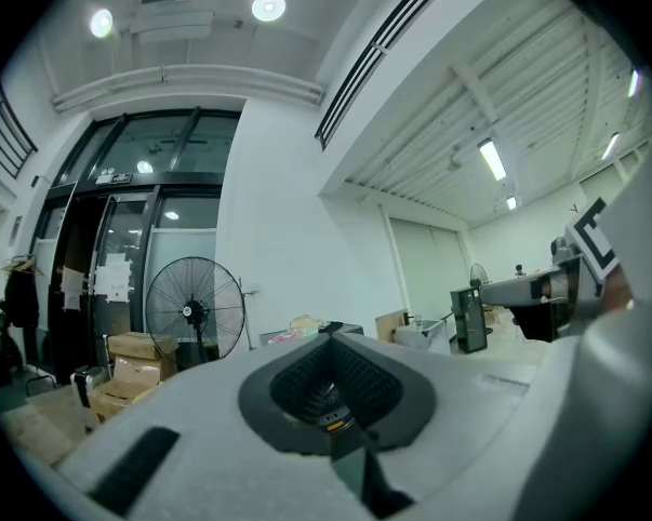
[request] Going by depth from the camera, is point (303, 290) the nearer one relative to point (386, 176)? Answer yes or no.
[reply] Yes.
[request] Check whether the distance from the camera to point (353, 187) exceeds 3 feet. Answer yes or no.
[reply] Yes.
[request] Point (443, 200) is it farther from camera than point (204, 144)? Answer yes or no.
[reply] Yes.
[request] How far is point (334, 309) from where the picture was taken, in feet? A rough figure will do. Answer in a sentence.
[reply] From the lens, point (334, 309) is about 6 feet away.
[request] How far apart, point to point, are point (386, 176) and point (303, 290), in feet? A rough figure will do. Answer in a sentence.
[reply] In the real scene, point (386, 176) and point (303, 290) are separated by 6 feet, point to point.
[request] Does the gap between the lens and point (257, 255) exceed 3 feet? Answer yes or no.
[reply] Yes.
